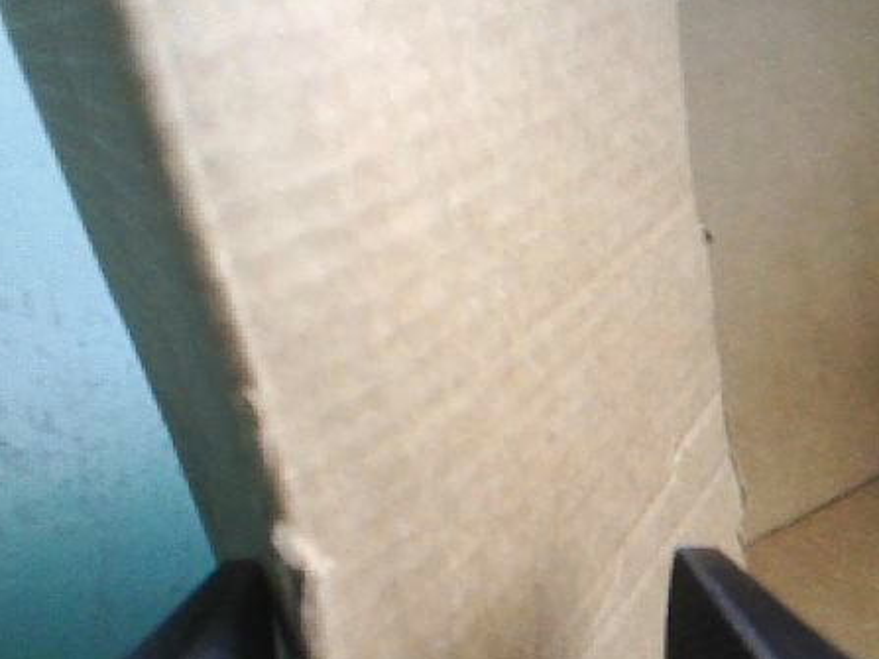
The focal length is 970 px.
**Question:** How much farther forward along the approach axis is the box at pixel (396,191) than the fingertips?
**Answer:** 0.7 cm.

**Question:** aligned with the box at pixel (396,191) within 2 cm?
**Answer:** No.

